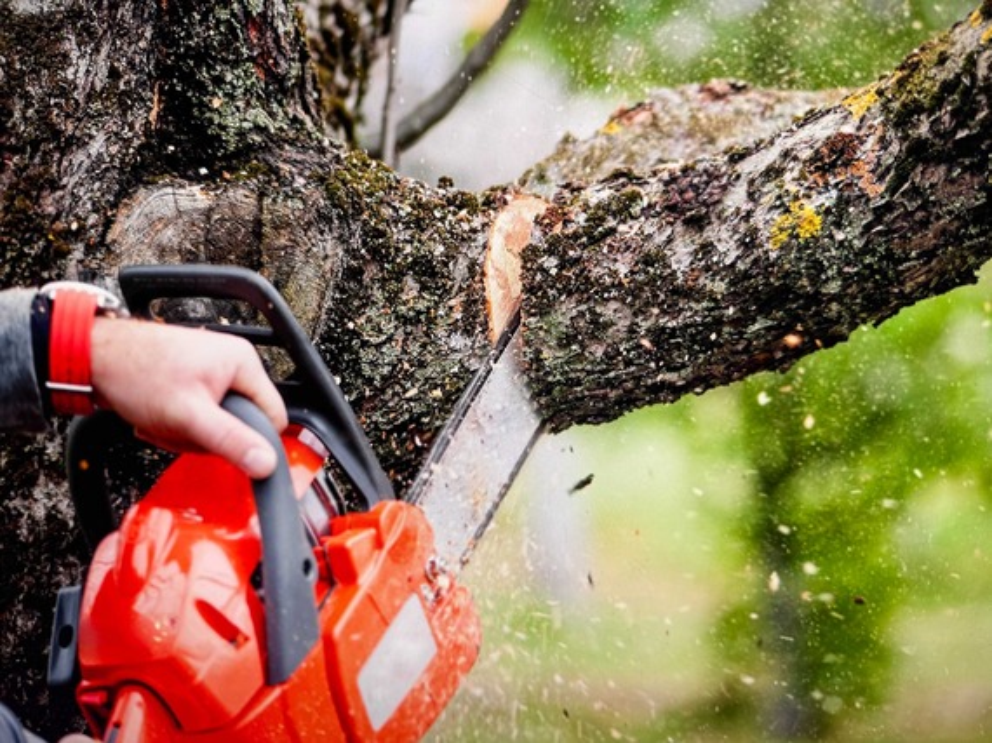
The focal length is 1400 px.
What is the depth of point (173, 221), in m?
0.920
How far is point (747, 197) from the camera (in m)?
0.885
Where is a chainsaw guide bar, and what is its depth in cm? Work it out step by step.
Position in the image: (479, 453)
Opposite edges: (441, 557), (519, 314)
Size in the image = √((519 − 441)² + (557 − 314)²) = 255 px
Real size ≈ 17.3 cm
Distance = focal length × real size / size in the image = 1400 × 17.3 / 255 = 95.0 cm
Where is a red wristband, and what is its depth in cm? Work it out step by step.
Position in the image: (72, 352)
Opposite edges: (68, 415), (73, 289)
Size in the image = √((73 − 68)² + (415 − 289)²) = 126 px
Real size ≈ 6.0 cm
Distance = focal length × real size / size in the image = 1400 × 6.0 / 126 = 66.7 cm
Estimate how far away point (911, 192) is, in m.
0.809
